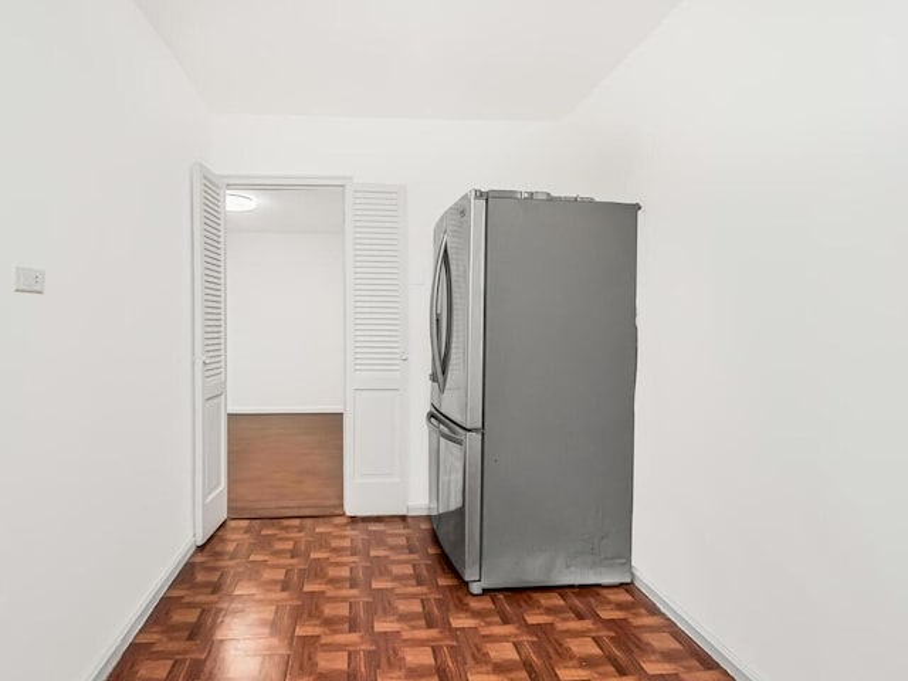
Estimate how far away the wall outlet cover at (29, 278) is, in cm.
174.3
